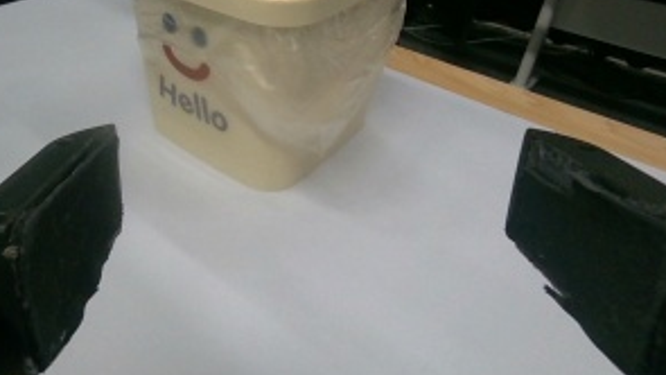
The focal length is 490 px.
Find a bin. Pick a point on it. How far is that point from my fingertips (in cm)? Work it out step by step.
Where the fingertips would meet: at (304, 159), depth ≈ 11.2 cm
Bin: at (240, 102), depth ≈ 31.2 cm
Ahead = object depth - fingertip depth = 31.2 - 11.2 = 20.0 cm
Right of the fingertips ≈ -2.5 cm
Down from the fingertips ≈ -2.4 cm
Straight-line distance = sqrt(ahead^2 + right^2 + down^2) = sqrt(20.0^2 + (-2.5)^2 + (-2.4)^2) = 20.3 cm
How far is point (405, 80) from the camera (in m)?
0.497
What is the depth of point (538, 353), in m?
0.259
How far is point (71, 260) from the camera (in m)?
0.073
